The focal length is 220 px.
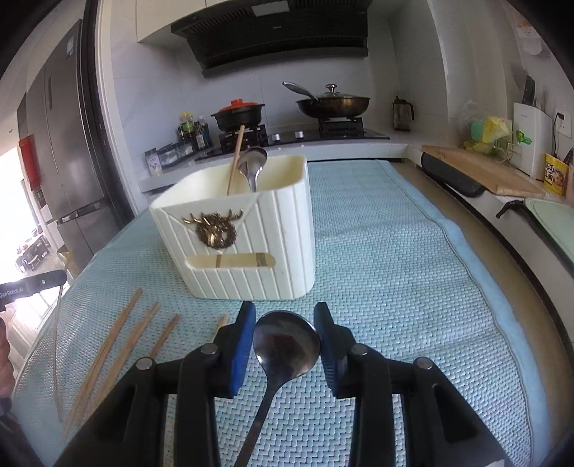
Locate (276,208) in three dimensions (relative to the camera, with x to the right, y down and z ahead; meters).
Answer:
(-0.006, -0.031, 0.169)

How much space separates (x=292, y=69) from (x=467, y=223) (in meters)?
1.124

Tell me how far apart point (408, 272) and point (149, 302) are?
1.110 feet

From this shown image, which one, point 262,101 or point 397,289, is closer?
point 397,289

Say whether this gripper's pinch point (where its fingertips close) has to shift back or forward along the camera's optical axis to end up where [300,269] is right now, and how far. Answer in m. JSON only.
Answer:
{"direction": "forward", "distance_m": 0.082}

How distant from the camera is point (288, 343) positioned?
0.296ft

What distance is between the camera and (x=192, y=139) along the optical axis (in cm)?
100.3

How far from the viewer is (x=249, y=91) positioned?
981mm

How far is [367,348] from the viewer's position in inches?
2.92

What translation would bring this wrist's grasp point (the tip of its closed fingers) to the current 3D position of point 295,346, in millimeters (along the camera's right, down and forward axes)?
(4, 6, -40)

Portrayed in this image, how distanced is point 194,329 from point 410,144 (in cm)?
74.7

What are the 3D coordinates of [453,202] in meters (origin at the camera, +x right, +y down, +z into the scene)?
(0.361, -0.098, 0.360)

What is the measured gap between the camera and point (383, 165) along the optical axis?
56.1cm

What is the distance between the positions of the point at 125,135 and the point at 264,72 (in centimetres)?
78.4

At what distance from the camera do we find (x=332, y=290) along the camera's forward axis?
0.769 ft

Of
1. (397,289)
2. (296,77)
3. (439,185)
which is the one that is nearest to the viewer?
(397,289)

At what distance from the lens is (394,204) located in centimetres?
37.9

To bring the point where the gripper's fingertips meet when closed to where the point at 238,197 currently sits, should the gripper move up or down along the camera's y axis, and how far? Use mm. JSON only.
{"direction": "up", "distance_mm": 76}

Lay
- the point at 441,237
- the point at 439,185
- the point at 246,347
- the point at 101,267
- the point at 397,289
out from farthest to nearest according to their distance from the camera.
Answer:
the point at 439,185 → the point at 101,267 → the point at 441,237 → the point at 397,289 → the point at 246,347

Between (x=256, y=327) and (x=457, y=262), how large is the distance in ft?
0.913

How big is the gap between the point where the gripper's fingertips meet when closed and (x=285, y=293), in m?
0.097

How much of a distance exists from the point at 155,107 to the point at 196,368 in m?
1.186

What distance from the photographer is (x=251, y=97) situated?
3.283 feet

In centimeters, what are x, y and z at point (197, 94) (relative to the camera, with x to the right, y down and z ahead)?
(-50.6, -90.1, 98.5)

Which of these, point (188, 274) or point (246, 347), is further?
point (188, 274)

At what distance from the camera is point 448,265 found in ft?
0.748
